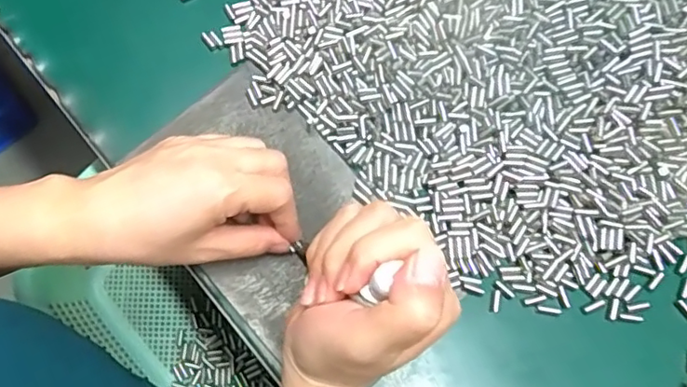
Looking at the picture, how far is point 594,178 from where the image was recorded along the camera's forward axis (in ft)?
1.198

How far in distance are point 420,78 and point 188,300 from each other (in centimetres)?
25.9

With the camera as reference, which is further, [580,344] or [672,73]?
[672,73]

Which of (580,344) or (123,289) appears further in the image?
(123,289)

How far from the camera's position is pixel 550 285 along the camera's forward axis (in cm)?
34.7

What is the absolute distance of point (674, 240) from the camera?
0.360 metres

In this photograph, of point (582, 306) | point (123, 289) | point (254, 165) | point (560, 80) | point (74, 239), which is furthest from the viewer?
point (123, 289)

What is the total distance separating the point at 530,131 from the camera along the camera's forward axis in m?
0.371

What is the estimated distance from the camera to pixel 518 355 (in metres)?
0.336

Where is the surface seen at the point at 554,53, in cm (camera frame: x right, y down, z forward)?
(13.6, -9.1, 38.7)

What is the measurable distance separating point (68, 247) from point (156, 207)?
5.0cm

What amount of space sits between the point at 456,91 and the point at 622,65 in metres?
0.107

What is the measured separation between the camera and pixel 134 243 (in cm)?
28.5

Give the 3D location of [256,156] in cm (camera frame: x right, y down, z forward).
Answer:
(-4.9, -2.1, 31.6)

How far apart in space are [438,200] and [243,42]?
169mm

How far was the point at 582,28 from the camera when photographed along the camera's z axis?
38.7cm

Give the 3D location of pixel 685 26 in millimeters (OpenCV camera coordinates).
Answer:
(219, -107, 390)

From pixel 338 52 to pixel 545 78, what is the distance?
0.135 m

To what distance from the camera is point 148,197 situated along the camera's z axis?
0.287 metres

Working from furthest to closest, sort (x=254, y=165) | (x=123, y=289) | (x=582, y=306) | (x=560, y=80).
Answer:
(x=123, y=289), (x=560, y=80), (x=582, y=306), (x=254, y=165)

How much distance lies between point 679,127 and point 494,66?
117mm

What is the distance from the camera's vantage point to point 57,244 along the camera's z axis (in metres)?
0.281

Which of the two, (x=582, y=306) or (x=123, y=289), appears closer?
(x=582, y=306)
